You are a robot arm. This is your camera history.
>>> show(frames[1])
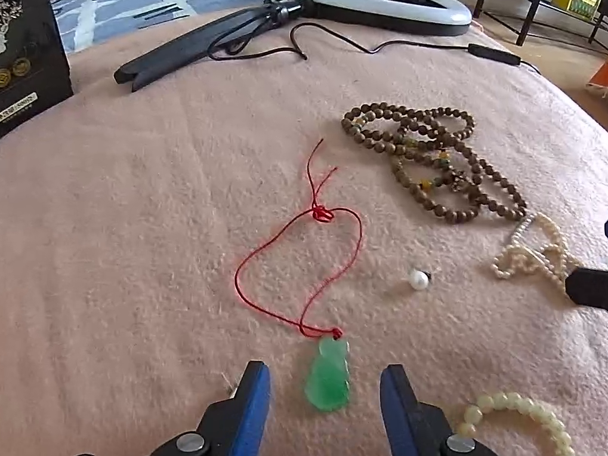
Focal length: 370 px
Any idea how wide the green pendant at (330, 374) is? About 1.6 centimeters.
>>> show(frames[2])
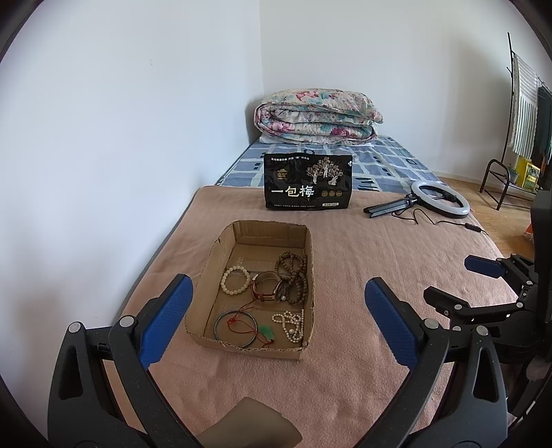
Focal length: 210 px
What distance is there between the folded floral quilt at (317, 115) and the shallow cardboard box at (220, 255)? About 99.6 centimeters.
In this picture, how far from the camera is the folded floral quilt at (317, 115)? About 107.9 centimeters.
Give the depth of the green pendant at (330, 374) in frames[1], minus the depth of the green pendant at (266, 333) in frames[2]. -14.9 centimeters.
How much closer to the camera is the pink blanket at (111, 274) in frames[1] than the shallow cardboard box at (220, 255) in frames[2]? 23.8 centimeters.
